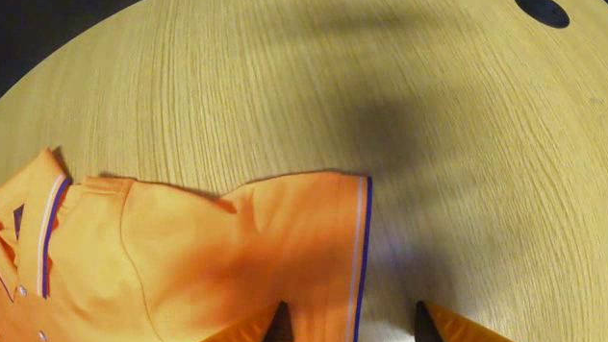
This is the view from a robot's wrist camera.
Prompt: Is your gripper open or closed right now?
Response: Open

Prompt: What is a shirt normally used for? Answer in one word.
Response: Wearing

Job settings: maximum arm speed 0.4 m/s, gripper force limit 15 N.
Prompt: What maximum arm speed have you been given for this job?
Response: The maximum arm speed is 0.4 m/s.

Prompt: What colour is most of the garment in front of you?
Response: Orange

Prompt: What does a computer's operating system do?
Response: It manages the computer's hardware and lets other programs run on it.

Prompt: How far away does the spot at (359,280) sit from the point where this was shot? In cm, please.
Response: 13.2cm

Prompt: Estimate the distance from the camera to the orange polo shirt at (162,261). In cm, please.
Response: 15.2cm

